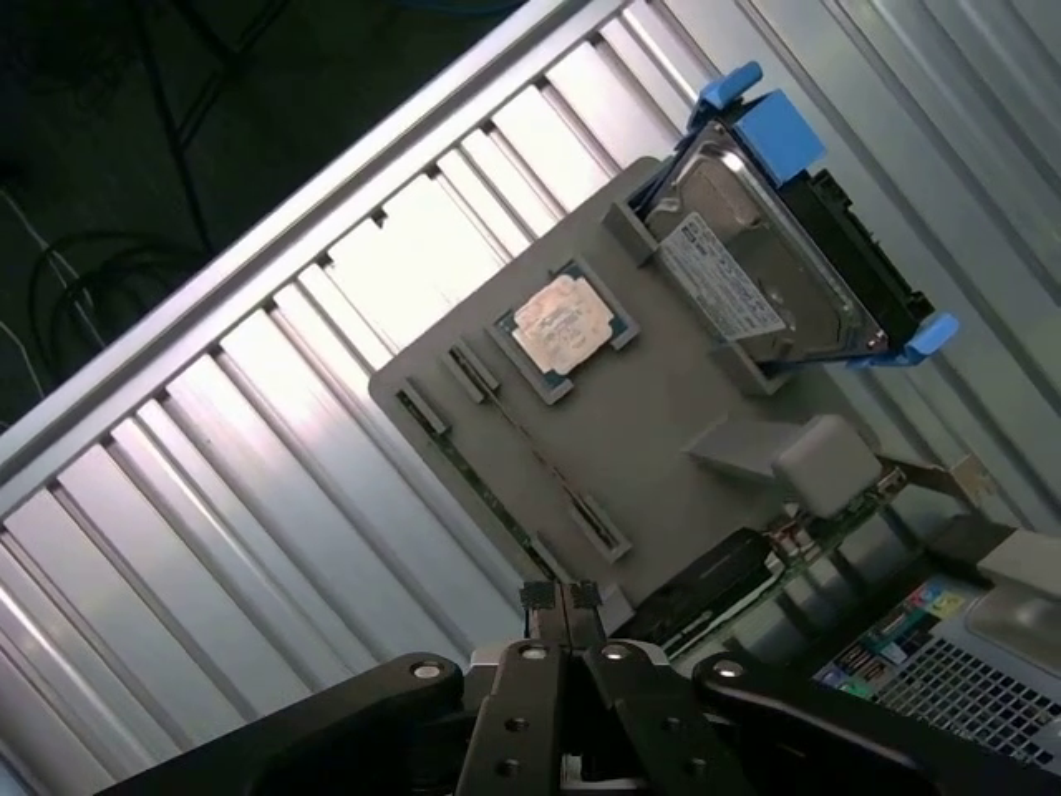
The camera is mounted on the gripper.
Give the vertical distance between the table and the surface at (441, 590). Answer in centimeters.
It's 0.0 cm up.
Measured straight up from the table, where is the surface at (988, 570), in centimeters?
Its height is 6.5 cm.
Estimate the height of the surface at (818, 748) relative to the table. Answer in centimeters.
Its height is 28.5 cm.
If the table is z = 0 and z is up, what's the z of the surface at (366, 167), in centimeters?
Its height is 0.0 cm.
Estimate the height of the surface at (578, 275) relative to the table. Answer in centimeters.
Its height is 2.1 cm.
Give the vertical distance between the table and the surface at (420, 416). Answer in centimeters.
It's 3.2 cm up.
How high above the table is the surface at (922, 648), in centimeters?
It's 5.6 cm up.
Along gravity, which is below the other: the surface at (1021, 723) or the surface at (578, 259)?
The surface at (578, 259) is lower.
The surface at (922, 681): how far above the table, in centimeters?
It's 7.3 cm up.
